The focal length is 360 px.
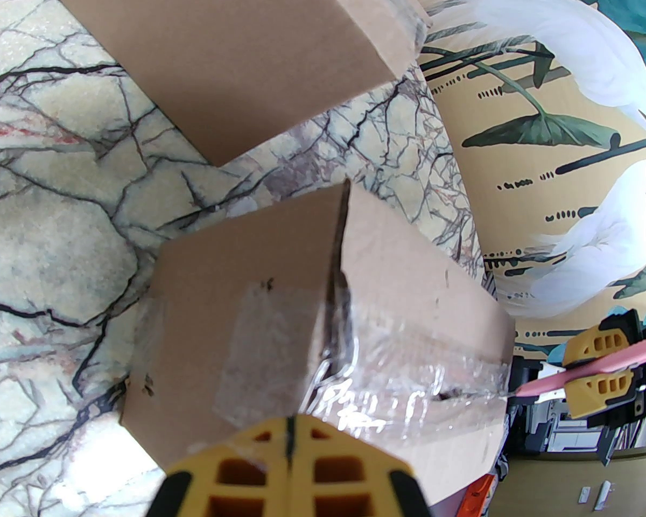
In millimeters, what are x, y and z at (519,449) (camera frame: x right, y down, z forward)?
(2109, 1976, 2849)

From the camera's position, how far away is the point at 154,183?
226mm

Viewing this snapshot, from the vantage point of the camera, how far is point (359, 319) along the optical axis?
0.111m

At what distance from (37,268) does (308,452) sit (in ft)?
0.636

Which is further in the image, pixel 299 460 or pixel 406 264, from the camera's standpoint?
pixel 406 264

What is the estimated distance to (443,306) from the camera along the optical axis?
155 mm

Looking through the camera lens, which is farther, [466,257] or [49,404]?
[466,257]

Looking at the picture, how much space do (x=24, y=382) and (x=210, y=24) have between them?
0.237 meters

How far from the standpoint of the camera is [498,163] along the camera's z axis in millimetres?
650

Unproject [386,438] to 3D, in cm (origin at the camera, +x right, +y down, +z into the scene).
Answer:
(2.5, 6.6, 11.8)

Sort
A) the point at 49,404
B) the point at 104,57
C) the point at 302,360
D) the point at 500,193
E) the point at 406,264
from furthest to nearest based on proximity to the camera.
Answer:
the point at 500,193 → the point at 104,57 → the point at 49,404 → the point at 406,264 → the point at 302,360

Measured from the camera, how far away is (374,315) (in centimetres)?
11.7

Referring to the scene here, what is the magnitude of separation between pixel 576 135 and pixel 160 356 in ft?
2.409

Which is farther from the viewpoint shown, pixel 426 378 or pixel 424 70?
pixel 424 70

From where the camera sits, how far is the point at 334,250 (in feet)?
0.354

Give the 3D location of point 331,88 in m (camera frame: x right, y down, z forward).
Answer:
(0.006, -0.087, 0.170)

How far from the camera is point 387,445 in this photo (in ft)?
0.391

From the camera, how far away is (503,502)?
245.6 cm

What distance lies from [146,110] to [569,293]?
834mm

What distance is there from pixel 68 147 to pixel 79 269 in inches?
3.18

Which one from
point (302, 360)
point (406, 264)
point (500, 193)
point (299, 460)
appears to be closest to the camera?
point (299, 460)

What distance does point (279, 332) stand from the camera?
11.1 cm

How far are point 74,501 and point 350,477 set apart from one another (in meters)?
0.219
